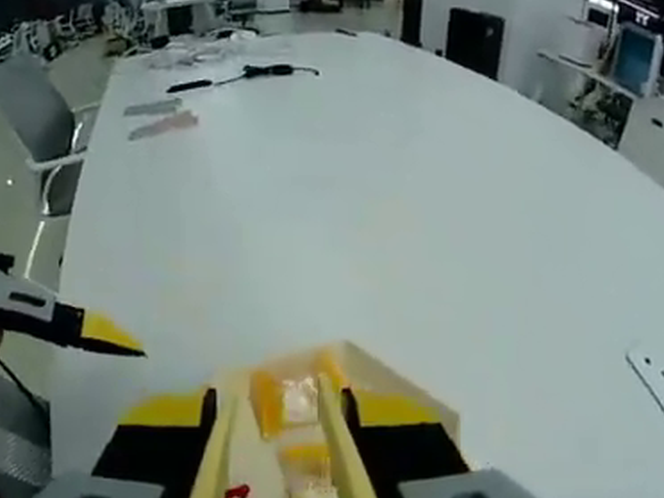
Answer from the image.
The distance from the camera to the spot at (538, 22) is 213.2 cm.
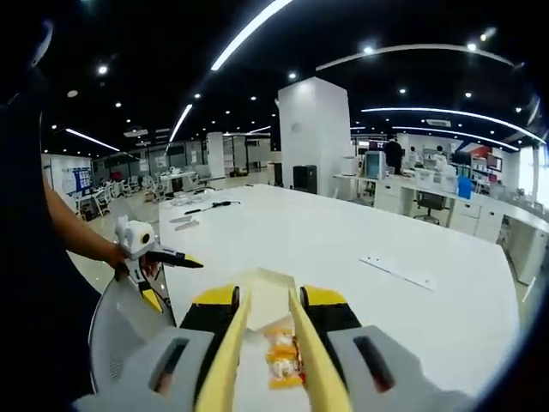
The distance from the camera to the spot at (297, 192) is 159.8 cm.
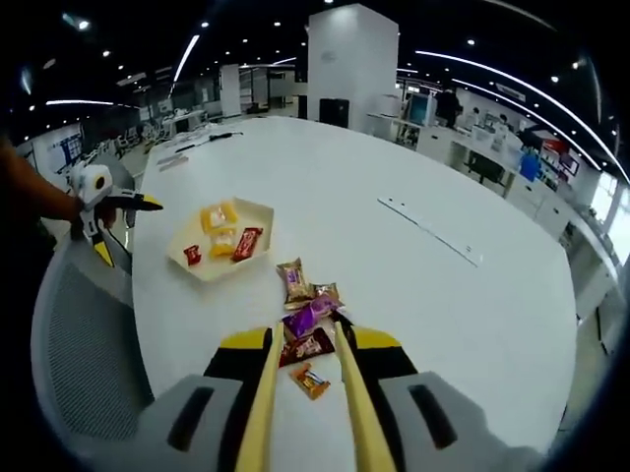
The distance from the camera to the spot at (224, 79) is 445.0 cm.
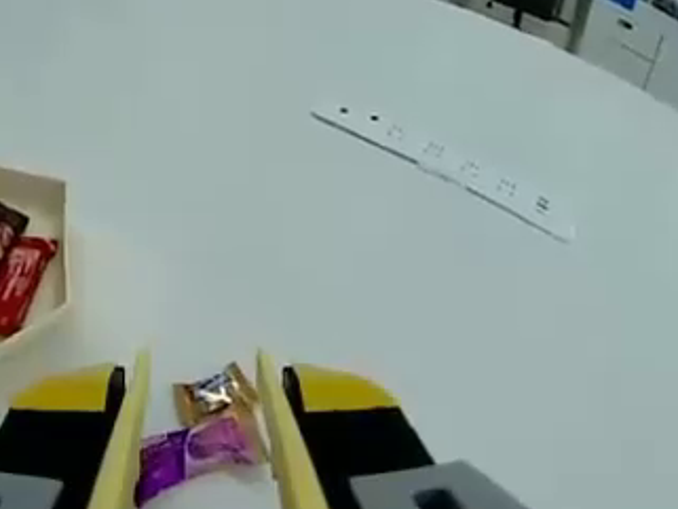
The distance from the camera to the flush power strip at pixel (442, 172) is 42.4 cm.
